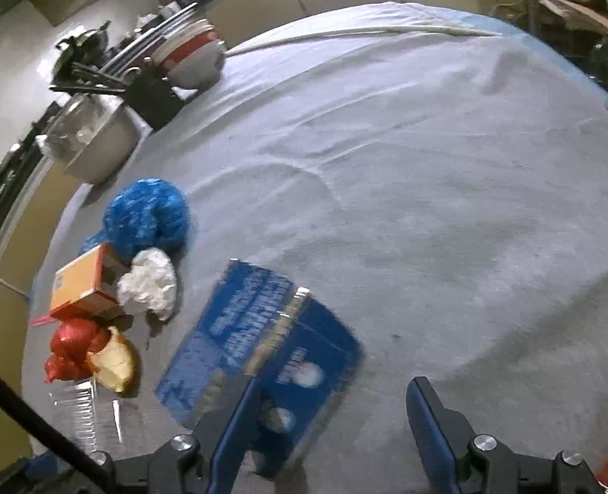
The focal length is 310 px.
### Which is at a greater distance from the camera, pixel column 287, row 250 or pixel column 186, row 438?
Pixel column 287, row 250

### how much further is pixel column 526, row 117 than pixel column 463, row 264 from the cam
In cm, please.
2.9 cm

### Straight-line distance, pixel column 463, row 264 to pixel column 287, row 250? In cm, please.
10.2 cm

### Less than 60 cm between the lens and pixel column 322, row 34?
Yes

